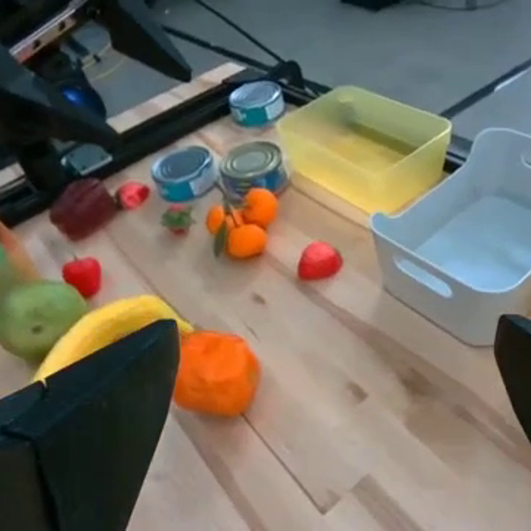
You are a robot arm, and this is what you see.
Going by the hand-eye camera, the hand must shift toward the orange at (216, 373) down.
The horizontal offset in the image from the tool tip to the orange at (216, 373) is 0.076 m to the left.
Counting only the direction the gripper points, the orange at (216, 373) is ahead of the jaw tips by 0.210 m.
